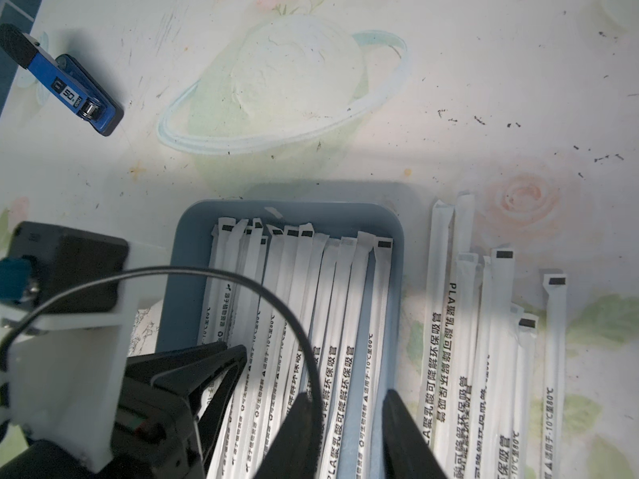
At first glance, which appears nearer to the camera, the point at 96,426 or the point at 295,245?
the point at 96,426

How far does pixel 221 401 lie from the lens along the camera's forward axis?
0.621 ft

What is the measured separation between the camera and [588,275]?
0.562 ft

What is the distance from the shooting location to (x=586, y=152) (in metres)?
0.19

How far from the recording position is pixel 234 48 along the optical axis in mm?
320

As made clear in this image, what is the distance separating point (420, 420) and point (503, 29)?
0.30 meters

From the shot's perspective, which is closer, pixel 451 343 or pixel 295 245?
pixel 451 343

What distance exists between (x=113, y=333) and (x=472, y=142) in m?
0.26

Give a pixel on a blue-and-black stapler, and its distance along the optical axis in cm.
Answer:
[65, 85], 32.3 cm

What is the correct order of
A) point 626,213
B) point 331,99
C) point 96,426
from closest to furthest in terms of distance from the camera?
point 96,426, point 626,213, point 331,99

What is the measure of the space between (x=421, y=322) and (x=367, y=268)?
2.20 inches

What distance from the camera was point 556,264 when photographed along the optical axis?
178 mm

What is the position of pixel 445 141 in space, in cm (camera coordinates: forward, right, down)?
(22.1, 10.6, -7.7)

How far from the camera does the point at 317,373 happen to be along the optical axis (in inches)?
8.01

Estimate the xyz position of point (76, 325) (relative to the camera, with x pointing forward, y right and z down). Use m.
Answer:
(0.112, -0.095, 0.031)

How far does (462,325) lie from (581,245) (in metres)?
0.10

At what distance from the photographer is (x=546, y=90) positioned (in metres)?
0.20

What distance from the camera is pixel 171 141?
12.74 inches
